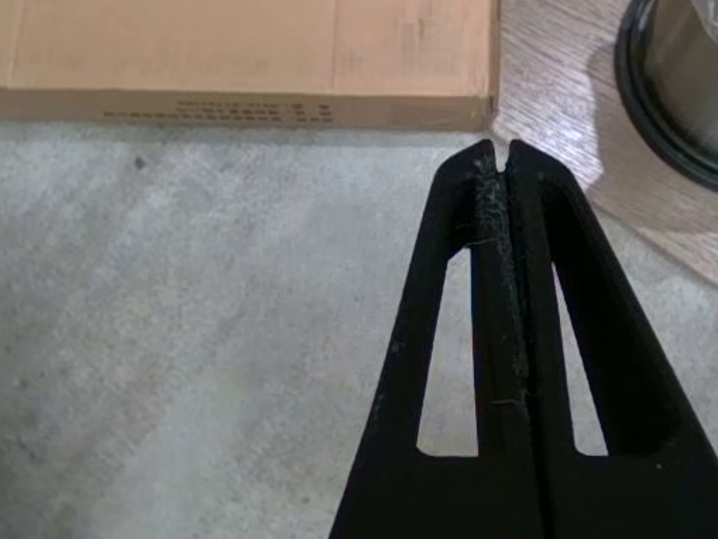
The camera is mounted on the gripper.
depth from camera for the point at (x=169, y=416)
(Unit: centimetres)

72.7 cm

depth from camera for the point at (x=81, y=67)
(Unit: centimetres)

71.2 cm

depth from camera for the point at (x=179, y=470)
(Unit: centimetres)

71.9 cm

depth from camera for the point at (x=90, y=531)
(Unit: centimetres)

71.7 cm

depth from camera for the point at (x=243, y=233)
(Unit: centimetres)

75.3 cm

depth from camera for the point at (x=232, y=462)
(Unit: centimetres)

71.5 cm

